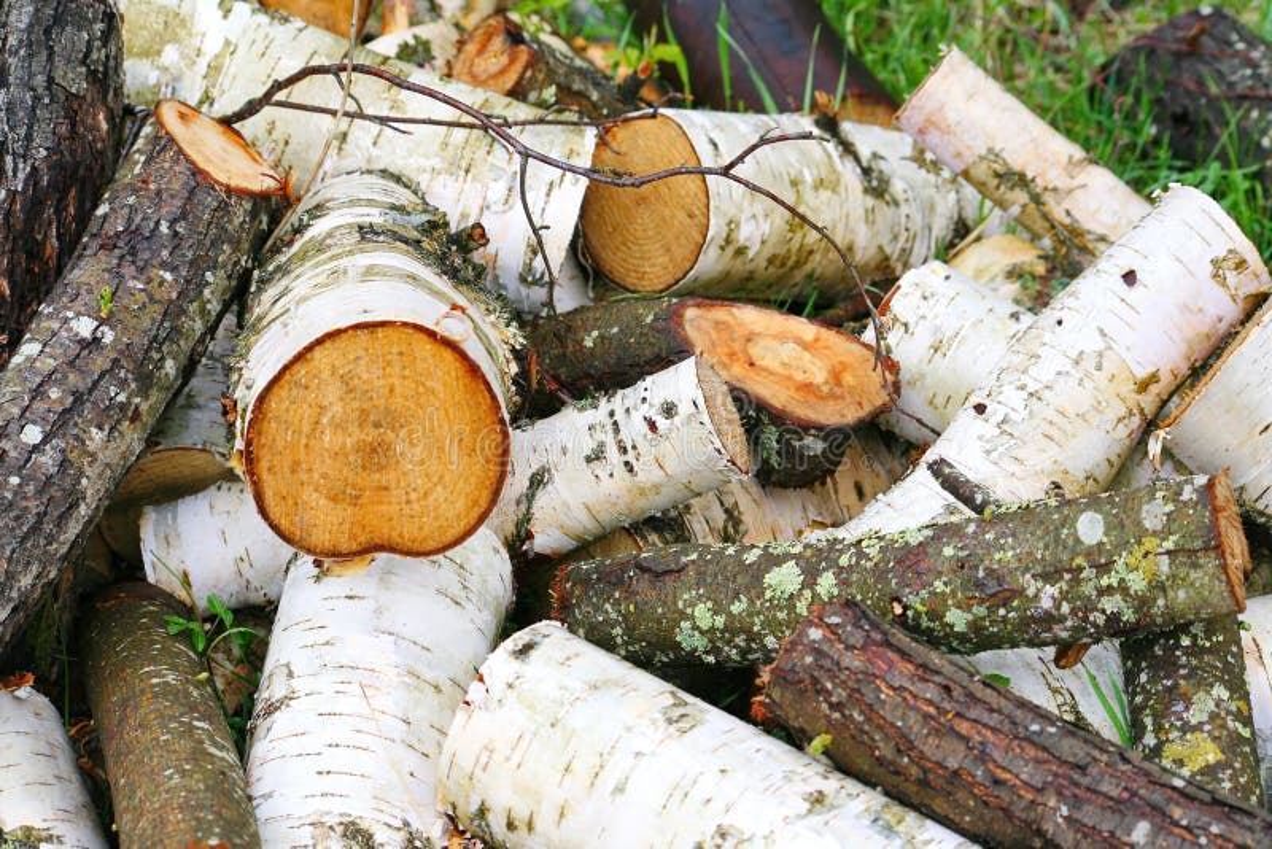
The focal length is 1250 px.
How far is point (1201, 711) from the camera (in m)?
2.21
